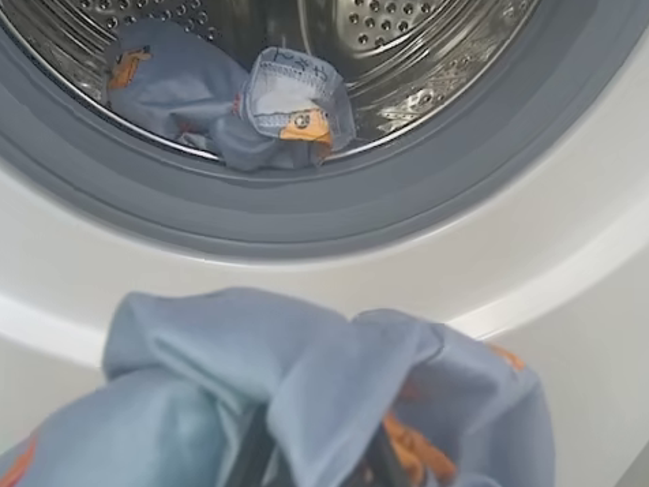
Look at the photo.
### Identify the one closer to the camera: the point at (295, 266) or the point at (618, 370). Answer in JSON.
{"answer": "point at (295, 266)"}

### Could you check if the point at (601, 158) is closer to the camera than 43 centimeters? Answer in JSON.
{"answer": true}

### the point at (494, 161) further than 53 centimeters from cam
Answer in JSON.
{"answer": false}

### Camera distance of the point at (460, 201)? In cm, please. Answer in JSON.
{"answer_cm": 33.2}

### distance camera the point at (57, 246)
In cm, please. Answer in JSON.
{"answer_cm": 31.9}

